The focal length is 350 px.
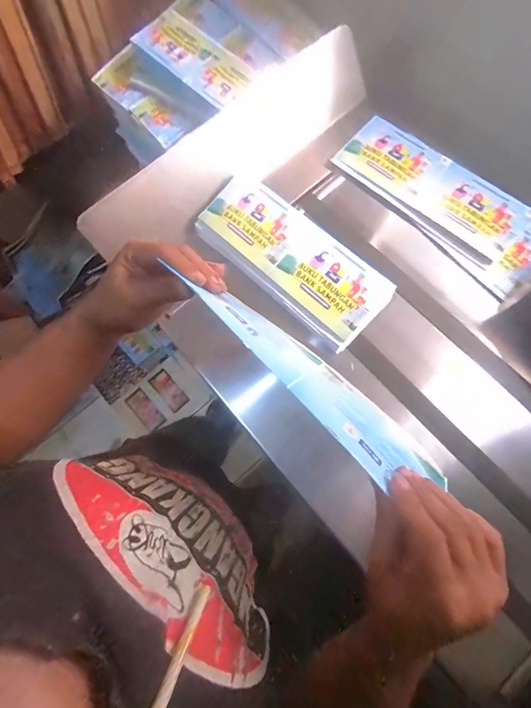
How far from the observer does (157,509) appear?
1.023 feet

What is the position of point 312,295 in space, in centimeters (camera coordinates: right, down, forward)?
(6.9, -8.5, 51.3)

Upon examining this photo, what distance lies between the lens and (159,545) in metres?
0.269

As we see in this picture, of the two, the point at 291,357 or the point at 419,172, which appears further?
the point at 419,172

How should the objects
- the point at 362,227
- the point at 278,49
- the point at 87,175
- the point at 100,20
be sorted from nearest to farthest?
the point at 362,227, the point at 278,49, the point at 100,20, the point at 87,175

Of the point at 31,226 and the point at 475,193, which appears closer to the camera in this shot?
the point at 475,193

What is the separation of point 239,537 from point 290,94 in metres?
0.699

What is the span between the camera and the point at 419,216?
55.1 centimetres

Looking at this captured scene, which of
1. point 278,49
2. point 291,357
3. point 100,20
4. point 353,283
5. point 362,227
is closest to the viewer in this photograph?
point 291,357

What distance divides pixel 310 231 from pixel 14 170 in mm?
975

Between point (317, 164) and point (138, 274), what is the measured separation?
1.464 ft

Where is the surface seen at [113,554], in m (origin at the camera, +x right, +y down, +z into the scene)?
(-0.100, 0.132, 0.231)

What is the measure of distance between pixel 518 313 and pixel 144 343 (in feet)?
3.897

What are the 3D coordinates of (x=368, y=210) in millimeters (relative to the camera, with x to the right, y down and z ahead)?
(165, -230, 564)

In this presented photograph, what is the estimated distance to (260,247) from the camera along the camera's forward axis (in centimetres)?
53.7

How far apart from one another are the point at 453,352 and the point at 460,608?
1.785 ft

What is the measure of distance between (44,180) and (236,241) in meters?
0.930

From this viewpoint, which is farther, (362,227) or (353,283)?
(362,227)

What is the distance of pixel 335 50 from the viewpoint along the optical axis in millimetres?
622

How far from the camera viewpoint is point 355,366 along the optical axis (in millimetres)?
514

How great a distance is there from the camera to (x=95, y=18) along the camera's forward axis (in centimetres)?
86.3

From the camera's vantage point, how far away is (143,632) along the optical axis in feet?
0.667

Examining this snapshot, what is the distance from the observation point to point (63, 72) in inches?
35.39
